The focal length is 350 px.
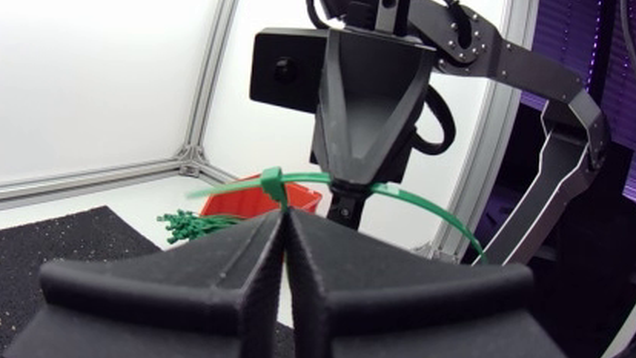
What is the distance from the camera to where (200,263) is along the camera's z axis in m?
0.055

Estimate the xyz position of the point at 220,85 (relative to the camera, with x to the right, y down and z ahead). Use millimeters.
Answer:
(-269, -256, 910)

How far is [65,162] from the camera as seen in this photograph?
1.973 ft

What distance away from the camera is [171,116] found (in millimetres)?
863

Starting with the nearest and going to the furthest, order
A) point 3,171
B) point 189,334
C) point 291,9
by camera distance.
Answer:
point 189,334
point 3,171
point 291,9

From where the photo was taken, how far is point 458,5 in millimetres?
212

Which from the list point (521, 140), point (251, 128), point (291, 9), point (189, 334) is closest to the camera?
point (189, 334)

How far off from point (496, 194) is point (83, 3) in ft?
6.704

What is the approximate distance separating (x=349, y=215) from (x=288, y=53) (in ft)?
0.331

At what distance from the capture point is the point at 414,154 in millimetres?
764

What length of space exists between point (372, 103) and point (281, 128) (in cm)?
74.7

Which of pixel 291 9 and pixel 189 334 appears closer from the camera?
pixel 189 334

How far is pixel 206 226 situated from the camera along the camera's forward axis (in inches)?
21.24

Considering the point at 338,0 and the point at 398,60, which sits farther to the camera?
the point at 338,0

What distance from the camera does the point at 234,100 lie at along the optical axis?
902mm

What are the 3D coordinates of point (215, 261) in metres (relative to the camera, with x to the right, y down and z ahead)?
(-0.017, 0.015, 0.057)

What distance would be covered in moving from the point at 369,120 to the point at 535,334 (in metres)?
0.097

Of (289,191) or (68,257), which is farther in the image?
(289,191)

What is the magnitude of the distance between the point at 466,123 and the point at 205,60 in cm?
69.2

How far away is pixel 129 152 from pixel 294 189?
0.422 metres

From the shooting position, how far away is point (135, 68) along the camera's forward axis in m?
0.687

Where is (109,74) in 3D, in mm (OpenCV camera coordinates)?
(-447, -212, 628)

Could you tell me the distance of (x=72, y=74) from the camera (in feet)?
1.776
